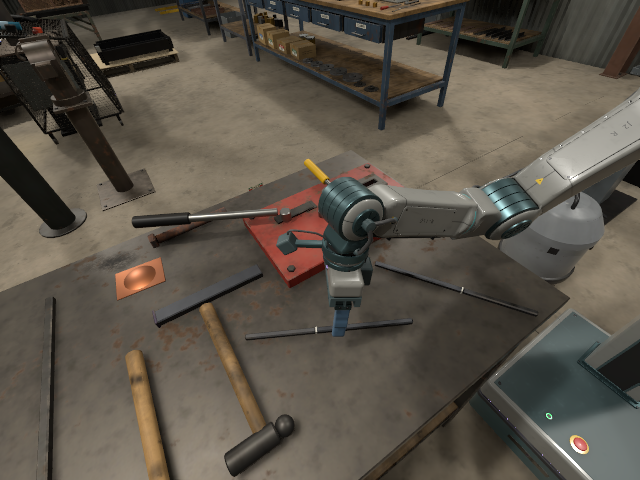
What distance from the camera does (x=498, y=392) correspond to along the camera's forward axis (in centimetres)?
102.5

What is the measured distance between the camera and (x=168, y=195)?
234.4 centimetres

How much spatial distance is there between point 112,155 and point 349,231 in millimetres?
2451

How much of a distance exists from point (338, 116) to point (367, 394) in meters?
3.00

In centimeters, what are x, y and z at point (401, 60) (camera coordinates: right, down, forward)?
(109.4, -240.9, 415.0)

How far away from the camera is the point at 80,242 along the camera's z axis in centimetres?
203.9

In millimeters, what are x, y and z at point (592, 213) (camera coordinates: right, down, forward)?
(1161, -113, 1317)

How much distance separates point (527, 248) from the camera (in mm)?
1479

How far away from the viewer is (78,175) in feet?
8.61

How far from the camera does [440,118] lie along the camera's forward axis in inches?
115.53

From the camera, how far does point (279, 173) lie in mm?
2457

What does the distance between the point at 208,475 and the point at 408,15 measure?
281.3 centimetres

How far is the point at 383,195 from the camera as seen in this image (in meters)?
0.42

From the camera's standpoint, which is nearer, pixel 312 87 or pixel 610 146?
pixel 610 146

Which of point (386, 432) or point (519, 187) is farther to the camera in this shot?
point (519, 187)

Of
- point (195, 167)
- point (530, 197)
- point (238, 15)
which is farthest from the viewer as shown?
point (238, 15)

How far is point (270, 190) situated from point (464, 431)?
1.15m

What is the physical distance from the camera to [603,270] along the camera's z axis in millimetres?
1637

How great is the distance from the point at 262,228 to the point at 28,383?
503 millimetres

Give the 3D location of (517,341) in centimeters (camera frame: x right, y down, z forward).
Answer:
(34.4, 17.7, 53.8)

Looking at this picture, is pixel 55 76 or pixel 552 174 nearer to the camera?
pixel 552 174

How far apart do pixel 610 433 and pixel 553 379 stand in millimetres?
180

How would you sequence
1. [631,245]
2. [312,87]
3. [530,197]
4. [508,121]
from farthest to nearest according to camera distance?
[312,87] > [508,121] > [631,245] > [530,197]
